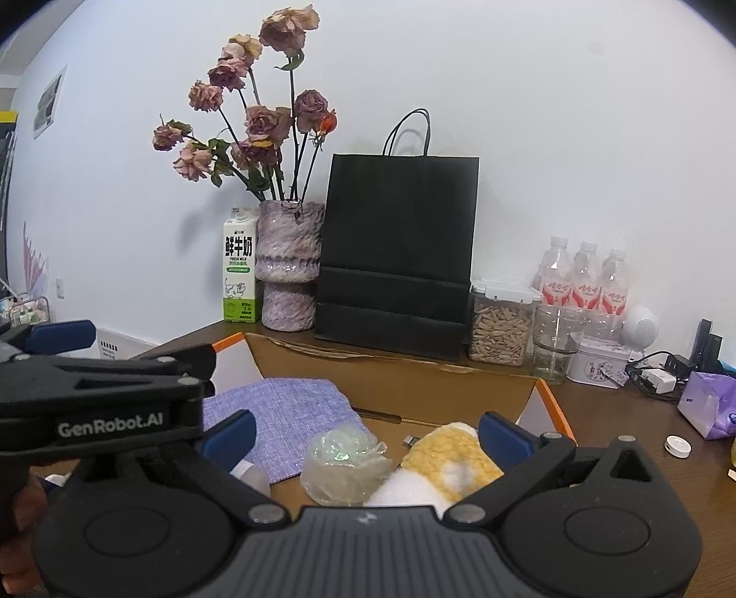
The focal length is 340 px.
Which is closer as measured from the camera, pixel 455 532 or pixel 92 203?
pixel 455 532

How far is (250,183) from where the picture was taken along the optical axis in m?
0.567

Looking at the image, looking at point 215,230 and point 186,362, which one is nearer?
point 186,362

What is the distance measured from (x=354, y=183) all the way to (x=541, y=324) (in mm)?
387

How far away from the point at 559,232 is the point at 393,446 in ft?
1.667

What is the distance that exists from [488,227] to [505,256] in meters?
0.063

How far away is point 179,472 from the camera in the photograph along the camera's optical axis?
0.068 meters

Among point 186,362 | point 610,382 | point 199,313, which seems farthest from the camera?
point 199,313

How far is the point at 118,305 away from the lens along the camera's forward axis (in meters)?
0.951

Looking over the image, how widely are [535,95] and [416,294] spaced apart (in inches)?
18.54

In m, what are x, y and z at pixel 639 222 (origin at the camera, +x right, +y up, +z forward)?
(0.533, 0.217, 0.493)

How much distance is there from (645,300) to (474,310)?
393 millimetres

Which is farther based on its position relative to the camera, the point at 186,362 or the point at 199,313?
the point at 199,313

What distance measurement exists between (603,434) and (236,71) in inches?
28.68

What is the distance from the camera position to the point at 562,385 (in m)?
0.473

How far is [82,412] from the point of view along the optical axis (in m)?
0.067

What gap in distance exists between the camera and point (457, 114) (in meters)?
0.547

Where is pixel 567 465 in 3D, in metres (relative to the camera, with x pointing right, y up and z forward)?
(0.054, -0.036, 0.076)

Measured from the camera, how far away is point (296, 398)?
314 millimetres

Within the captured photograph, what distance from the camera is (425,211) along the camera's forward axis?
0.514 m

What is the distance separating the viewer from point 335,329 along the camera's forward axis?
60.1 centimetres

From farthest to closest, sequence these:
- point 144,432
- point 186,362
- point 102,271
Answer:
point 102,271
point 186,362
point 144,432

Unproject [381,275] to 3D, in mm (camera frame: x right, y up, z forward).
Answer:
(21, 93, 560)
